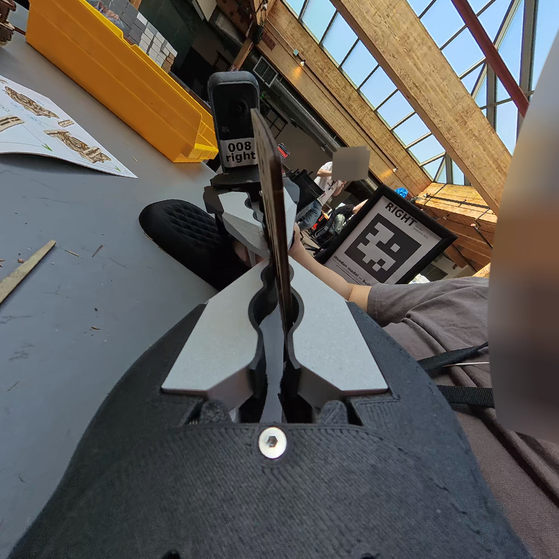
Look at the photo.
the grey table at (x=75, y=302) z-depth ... 137 mm.
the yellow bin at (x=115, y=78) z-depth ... 386 mm.
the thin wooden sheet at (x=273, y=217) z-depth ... 87 mm.
